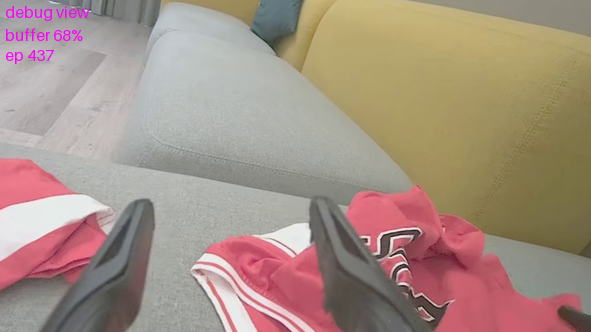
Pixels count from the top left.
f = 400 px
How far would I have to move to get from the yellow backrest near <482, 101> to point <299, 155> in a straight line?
about 35.0 cm
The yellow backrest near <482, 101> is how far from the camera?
about 77.9 cm
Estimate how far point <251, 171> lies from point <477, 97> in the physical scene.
about 44.9 cm
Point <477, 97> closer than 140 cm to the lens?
yes
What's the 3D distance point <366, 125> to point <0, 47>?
about 174.8 cm
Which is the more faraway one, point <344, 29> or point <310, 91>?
point <344, 29>
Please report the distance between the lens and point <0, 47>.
about 169.3 cm
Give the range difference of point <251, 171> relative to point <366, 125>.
about -47.7 cm
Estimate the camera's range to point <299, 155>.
about 70.4 cm
